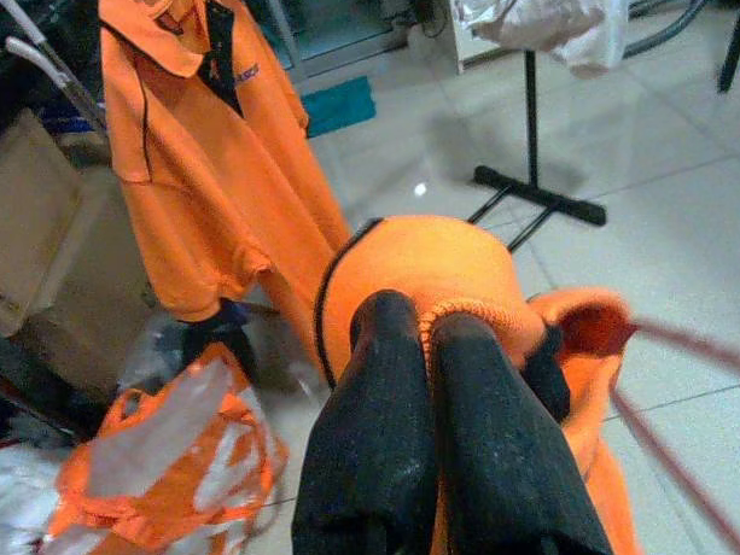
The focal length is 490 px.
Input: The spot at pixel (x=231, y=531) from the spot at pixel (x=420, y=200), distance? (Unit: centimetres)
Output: 83.4cm
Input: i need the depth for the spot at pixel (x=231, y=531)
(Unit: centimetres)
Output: 79.2cm
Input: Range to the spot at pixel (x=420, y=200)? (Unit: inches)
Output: 49.1in
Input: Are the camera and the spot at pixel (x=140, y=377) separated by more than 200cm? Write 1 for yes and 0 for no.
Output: 0
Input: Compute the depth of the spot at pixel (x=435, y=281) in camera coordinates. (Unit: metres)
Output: 0.108m
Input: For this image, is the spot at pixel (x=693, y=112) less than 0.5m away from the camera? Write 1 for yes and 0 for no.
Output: 0
